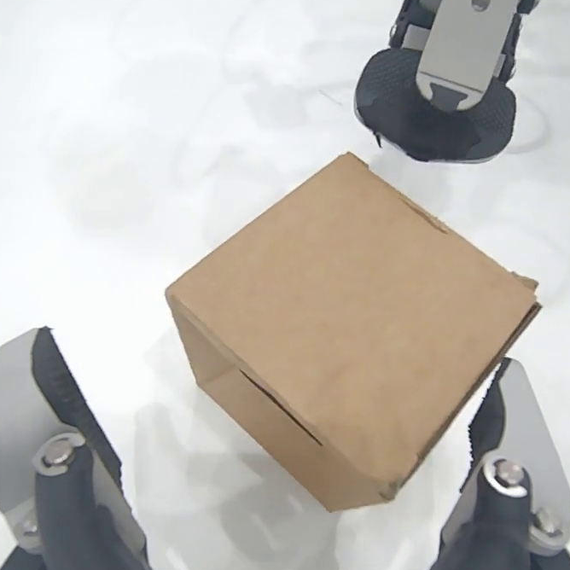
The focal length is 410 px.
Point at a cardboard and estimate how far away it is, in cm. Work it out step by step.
Position in the image: (344, 324)
Edge pixels: (229, 239), (455, 415)
Size in pixels = √((455 - 229)² + (415 - 239)²) = 286 px
Real size ≈ 7.9 cm
Depth = focal length × real size / size in pixels = 410 × 7.9 / 286 = 11.3 cm
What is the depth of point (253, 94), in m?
0.268
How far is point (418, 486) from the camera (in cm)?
17.2
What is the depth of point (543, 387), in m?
0.199
